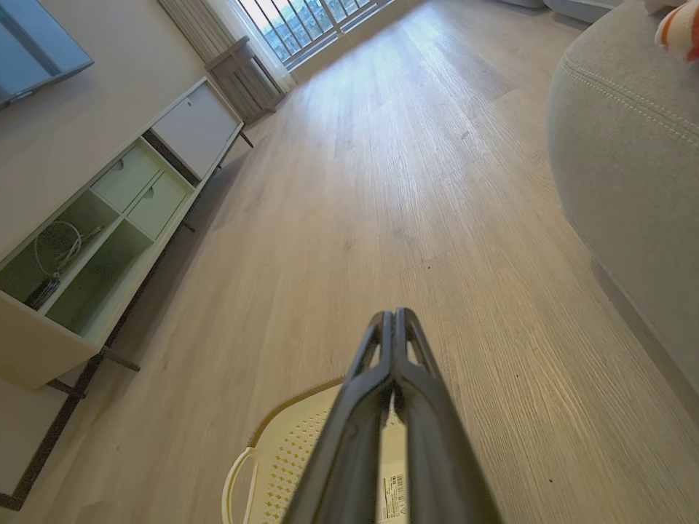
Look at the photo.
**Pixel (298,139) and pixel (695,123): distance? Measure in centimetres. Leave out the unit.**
218.9

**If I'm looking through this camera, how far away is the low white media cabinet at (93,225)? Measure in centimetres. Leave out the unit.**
149.4

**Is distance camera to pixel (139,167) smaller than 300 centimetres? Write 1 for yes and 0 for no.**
1

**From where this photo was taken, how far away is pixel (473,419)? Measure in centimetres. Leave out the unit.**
52.2

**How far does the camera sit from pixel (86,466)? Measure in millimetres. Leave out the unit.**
1106

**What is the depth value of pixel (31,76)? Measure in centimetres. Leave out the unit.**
178.0

